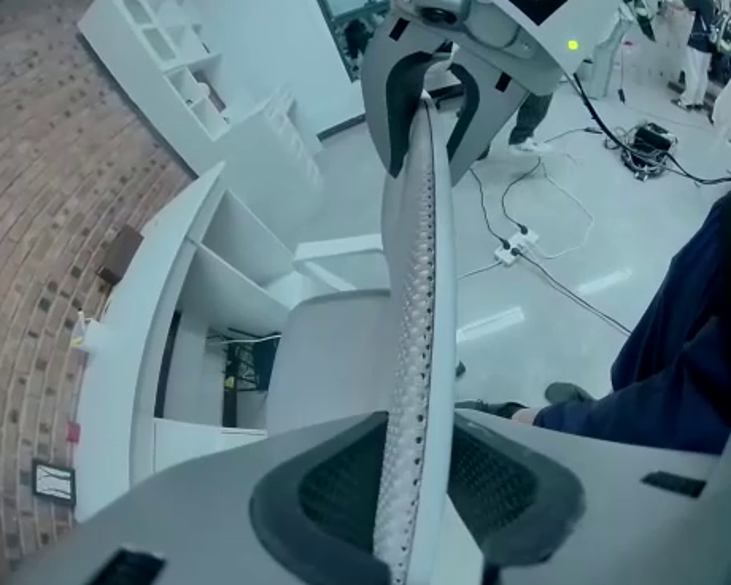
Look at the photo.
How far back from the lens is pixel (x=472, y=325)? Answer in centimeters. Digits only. 86.8
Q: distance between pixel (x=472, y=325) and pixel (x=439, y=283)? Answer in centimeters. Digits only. 87.2
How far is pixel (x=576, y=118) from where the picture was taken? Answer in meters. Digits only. 1.166
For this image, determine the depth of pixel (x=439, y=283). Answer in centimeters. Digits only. 9.7
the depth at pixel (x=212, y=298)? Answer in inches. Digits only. 36.3
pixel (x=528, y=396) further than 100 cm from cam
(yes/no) No
